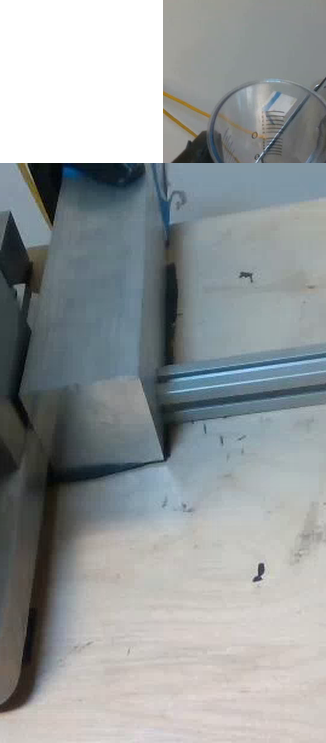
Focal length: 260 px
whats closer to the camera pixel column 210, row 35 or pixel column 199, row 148 That would be pixel column 199, row 148.
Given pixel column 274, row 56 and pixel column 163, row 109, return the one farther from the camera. The farther one is pixel column 274, row 56.
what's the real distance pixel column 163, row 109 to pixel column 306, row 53 Around 58.6 centimeters.
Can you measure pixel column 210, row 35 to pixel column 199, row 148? Roughly 82.6 centimeters in a straight line.
